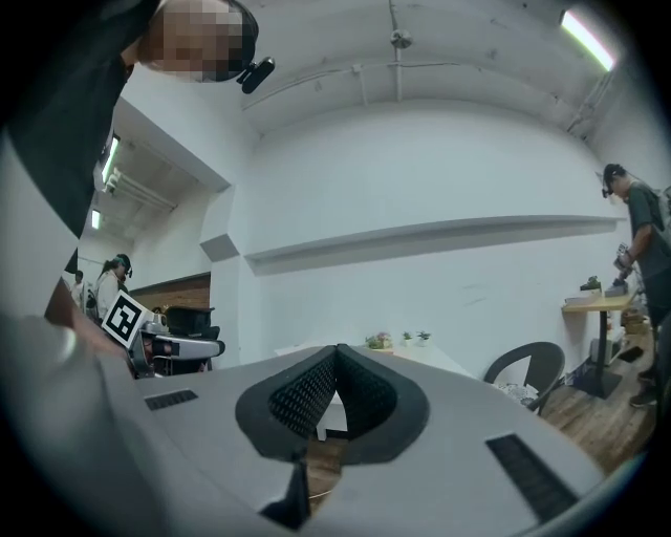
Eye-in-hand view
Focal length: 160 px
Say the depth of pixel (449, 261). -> 0.948 m
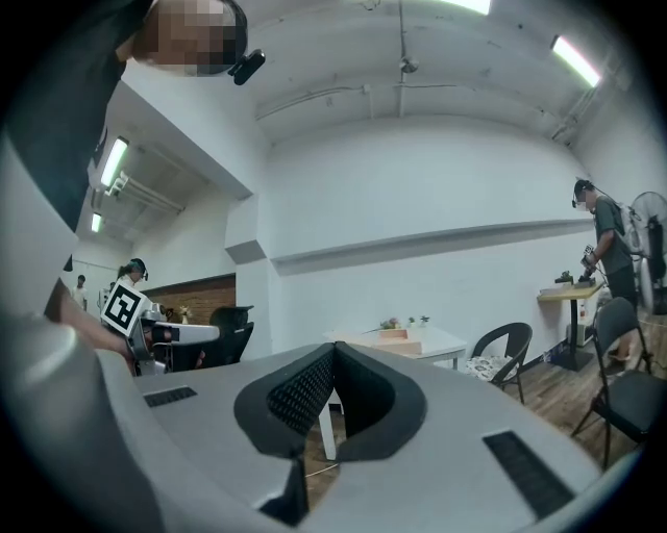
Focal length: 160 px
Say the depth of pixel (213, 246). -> 1.663 m
